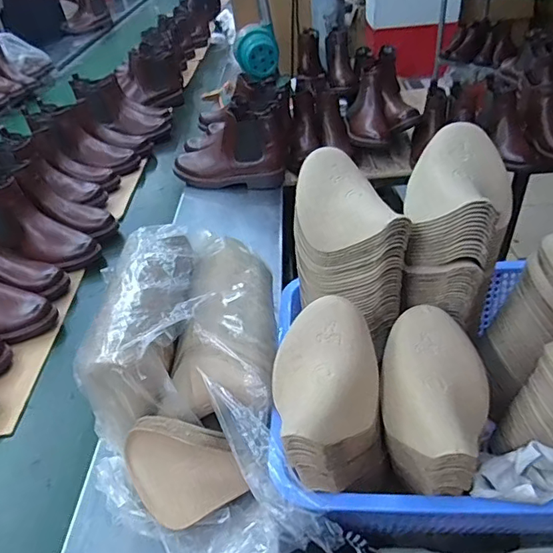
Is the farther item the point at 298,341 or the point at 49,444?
the point at 49,444

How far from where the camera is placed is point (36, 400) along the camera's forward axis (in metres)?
0.716

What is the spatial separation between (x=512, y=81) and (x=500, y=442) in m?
1.387

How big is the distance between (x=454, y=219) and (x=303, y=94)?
0.929 metres

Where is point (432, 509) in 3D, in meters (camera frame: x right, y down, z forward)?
(0.152, 0.227, 0.481)

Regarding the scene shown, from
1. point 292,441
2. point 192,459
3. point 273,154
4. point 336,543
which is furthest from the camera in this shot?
point 273,154

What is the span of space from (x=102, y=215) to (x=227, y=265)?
0.453 meters

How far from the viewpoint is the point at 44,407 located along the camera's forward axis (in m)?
0.705

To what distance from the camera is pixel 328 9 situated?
2.143m

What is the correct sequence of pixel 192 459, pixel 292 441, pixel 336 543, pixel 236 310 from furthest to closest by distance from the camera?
pixel 236 310, pixel 192 459, pixel 336 543, pixel 292 441

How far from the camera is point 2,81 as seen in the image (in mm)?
1705

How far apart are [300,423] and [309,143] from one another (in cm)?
99.1

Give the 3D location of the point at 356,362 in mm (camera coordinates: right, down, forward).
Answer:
(77, 84, 479)

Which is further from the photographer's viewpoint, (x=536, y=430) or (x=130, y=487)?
(x=130, y=487)

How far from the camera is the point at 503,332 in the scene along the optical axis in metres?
0.587

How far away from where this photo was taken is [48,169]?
1.109m

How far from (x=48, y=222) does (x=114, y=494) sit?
0.618 metres

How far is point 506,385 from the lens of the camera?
613mm

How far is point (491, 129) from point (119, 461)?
1133 mm

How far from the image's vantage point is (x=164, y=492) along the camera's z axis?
535mm

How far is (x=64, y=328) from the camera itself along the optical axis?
2.813 feet

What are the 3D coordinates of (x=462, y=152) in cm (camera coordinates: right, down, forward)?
(20.3, -13.5, 53.8)

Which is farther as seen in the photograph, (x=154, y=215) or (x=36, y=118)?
(x=36, y=118)
